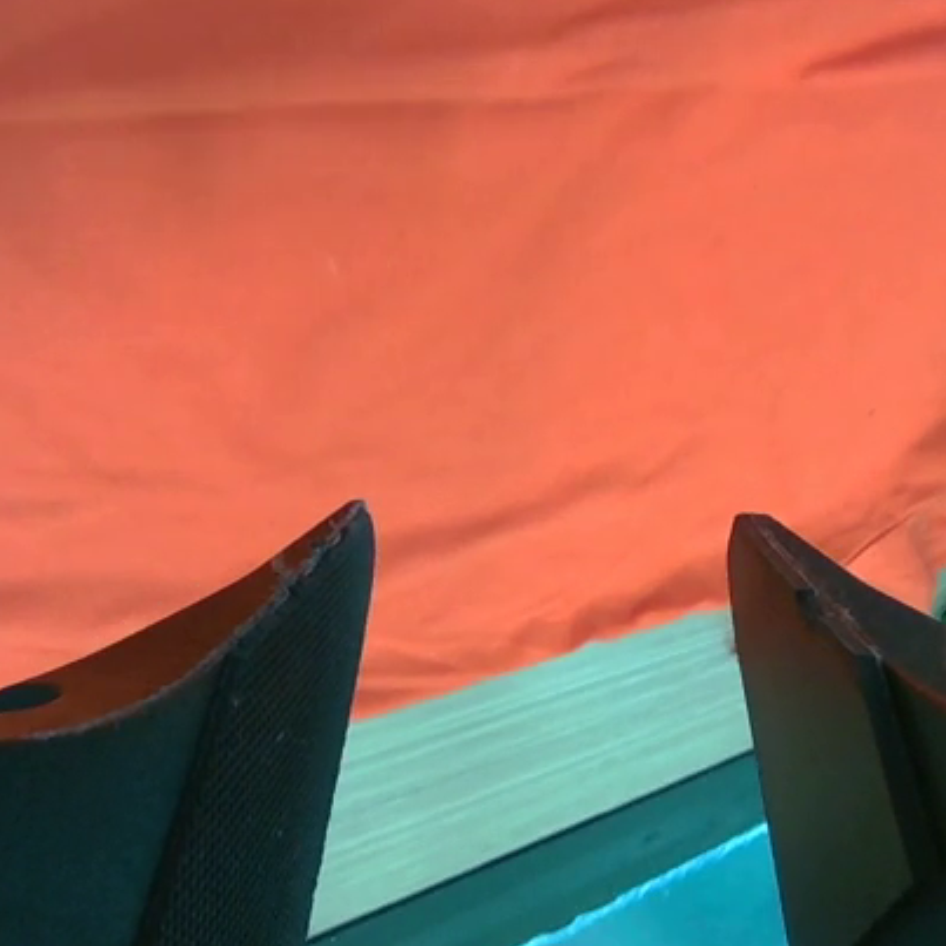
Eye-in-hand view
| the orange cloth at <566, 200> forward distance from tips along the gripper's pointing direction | 105 millimeters |
